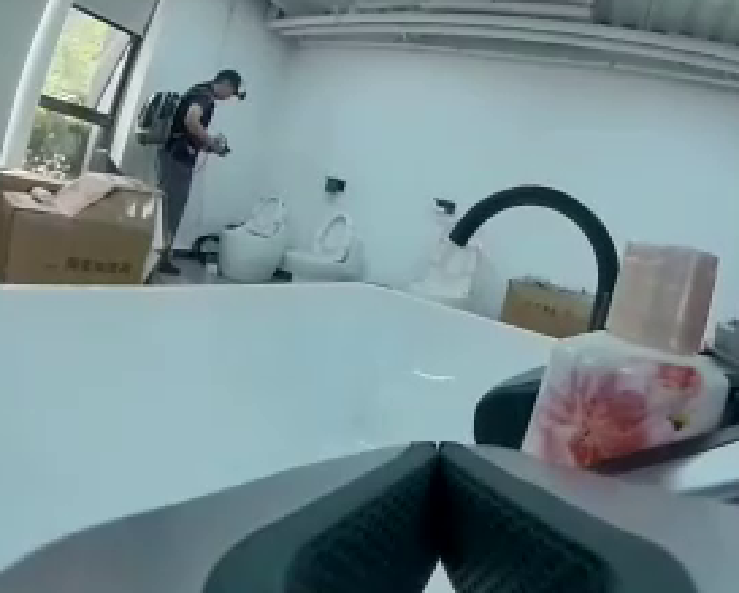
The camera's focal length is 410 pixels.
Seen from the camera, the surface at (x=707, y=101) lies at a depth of 2.446 m.
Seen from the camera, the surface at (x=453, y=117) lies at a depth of 3.470 m.
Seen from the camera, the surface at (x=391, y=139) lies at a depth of 3.773 m.
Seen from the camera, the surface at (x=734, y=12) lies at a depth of 1.894 m.
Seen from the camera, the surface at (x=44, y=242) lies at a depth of 1.869 m.
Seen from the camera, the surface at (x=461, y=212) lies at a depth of 3.522 m.
